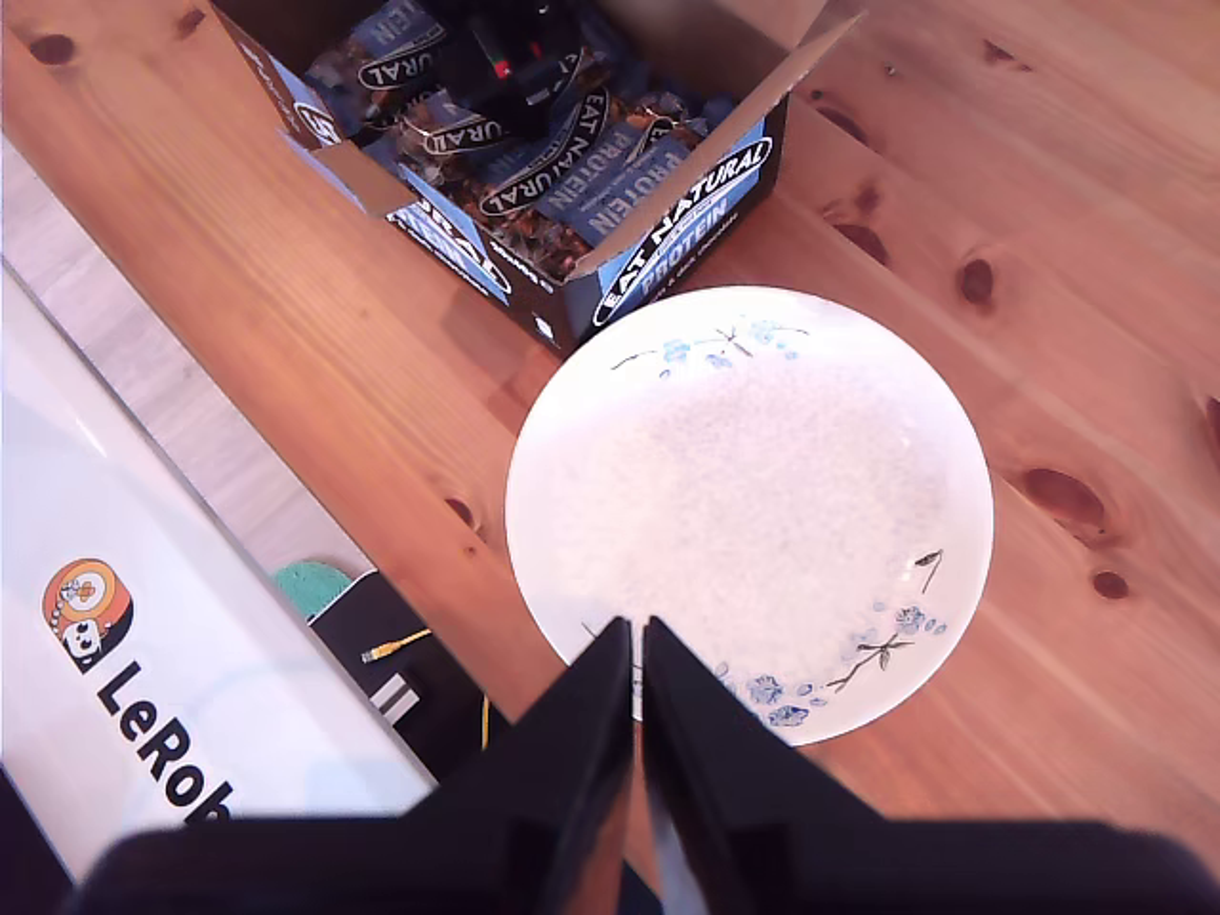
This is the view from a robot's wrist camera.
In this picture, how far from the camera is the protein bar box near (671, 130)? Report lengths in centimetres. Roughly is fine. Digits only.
43
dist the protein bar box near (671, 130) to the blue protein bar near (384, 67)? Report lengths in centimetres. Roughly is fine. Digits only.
15
